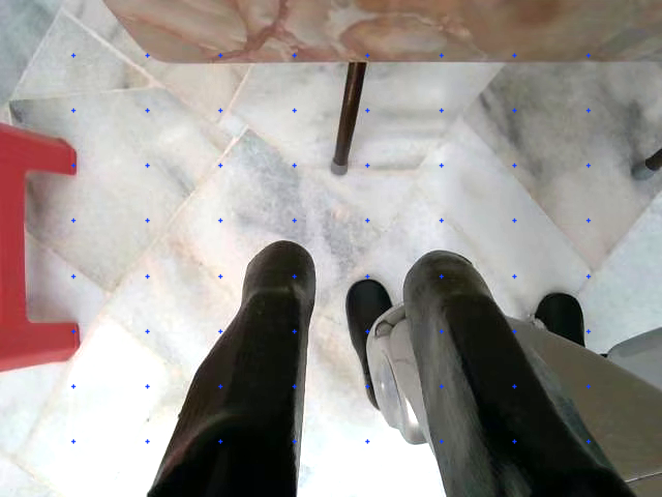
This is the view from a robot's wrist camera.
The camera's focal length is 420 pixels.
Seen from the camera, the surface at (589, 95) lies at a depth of 650 millimetres.
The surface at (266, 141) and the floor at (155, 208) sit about 202 millimetres from each other.
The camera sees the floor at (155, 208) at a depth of 652 millimetres.
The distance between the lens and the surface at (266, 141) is 649 millimetres.
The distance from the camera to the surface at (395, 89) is 647 millimetres.
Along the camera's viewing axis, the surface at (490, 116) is 648 millimetres out.
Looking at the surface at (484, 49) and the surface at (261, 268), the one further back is the surface at (484, 49).
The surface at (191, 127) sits 653 millimetres from the camera.
